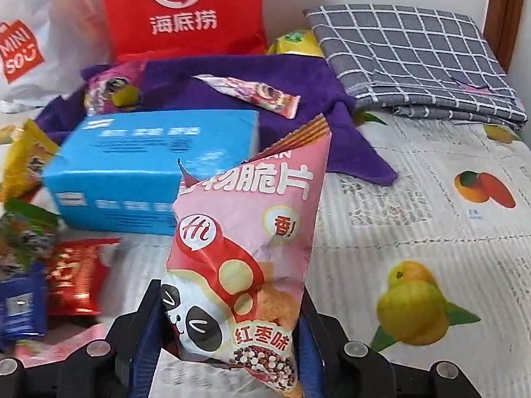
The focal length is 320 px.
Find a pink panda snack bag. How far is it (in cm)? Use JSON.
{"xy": [245, 223], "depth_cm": 9.3}
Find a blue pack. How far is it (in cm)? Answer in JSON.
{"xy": [113, 176], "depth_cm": 20.0}
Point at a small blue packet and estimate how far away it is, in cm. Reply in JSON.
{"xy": [19, 299], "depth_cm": 15.6}
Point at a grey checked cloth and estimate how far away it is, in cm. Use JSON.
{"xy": [420, 63], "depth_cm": 36.9}
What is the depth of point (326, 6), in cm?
41.6
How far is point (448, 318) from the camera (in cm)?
15.9
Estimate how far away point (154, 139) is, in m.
0.214
